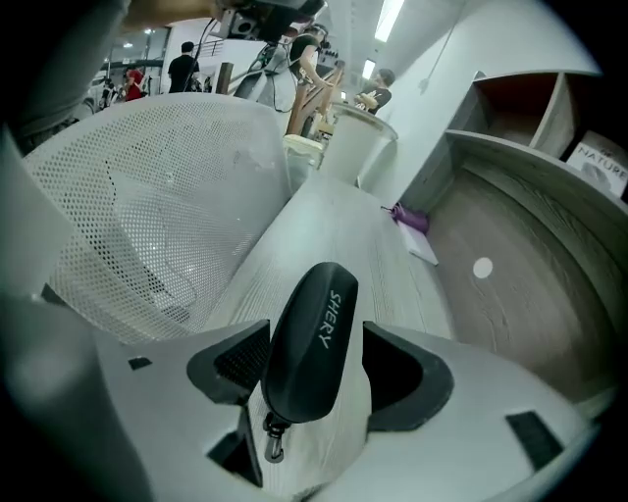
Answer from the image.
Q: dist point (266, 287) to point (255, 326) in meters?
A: 0.098
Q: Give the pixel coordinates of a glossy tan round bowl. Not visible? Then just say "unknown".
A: unknown
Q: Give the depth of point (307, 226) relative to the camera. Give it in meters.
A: 0.296
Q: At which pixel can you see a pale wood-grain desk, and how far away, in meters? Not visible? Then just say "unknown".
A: (339, 229), 0.323 meters
